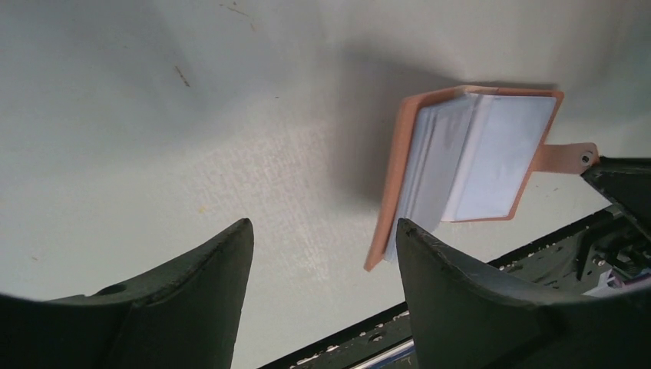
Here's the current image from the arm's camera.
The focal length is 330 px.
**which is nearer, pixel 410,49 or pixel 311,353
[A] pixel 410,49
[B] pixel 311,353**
A

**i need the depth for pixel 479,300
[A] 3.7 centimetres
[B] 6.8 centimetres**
B

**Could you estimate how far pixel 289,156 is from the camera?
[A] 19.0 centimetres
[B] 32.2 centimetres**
A

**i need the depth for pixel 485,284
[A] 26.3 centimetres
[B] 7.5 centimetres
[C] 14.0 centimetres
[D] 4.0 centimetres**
B

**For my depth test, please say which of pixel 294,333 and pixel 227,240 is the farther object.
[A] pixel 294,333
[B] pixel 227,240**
A

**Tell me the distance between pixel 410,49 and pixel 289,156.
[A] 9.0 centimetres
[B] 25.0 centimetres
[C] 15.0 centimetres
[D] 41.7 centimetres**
A

